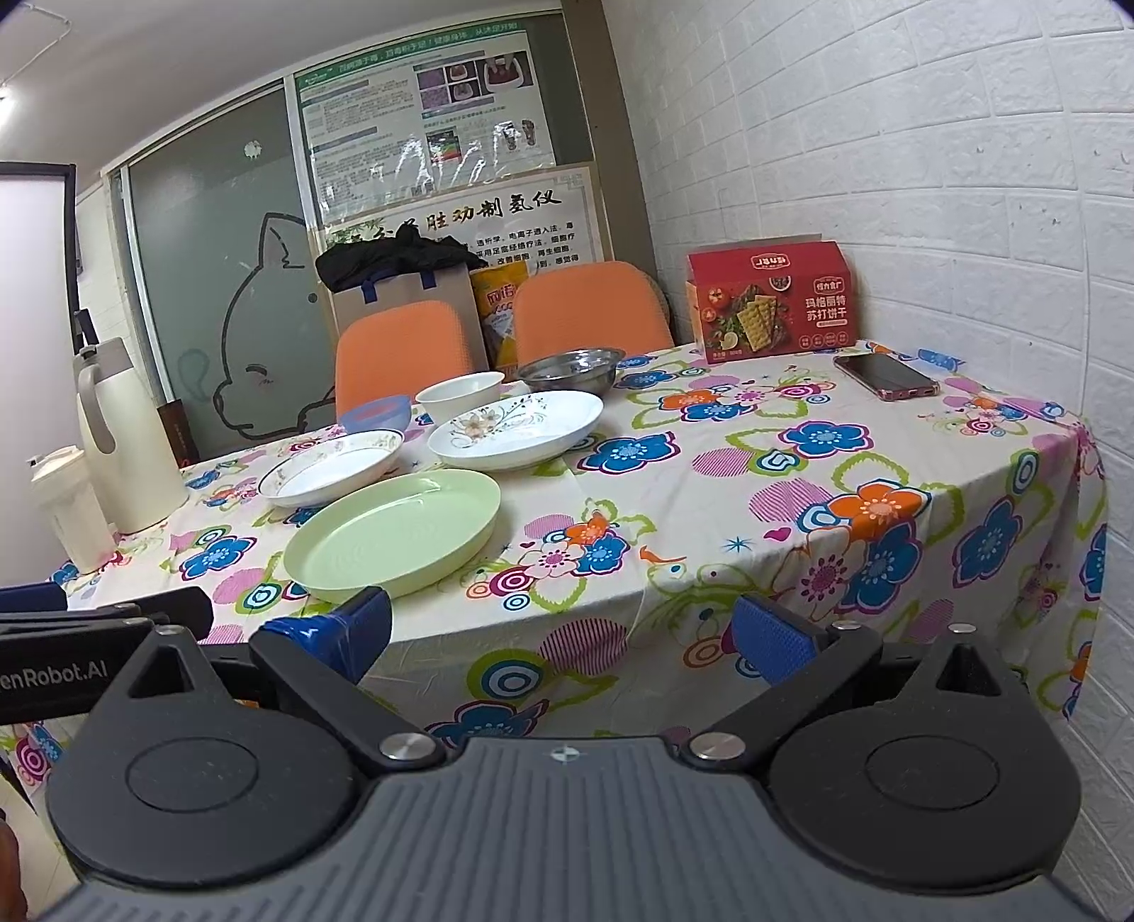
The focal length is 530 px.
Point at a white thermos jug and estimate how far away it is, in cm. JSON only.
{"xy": [135, 475], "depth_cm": 52.0}
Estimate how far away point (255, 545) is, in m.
0.436
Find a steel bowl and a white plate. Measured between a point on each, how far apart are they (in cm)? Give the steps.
Steel bowl: at (596, 376), depth ≈ 62.5 cm
White plate: at (525, 420), depth ≈ 59.1 cm
Offset in the image plane ≈ 9.9 cm
Depth offset = 62.5 - 59.1 = 3.4 cm
Total distance = √(offset in the image plane² + depth offset²) = √(9.9² + 3.4²) = 10.5 cm
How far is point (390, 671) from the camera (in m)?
0.289
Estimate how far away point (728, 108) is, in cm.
83.5
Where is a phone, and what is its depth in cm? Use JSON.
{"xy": [891, 379], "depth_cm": 49.5}
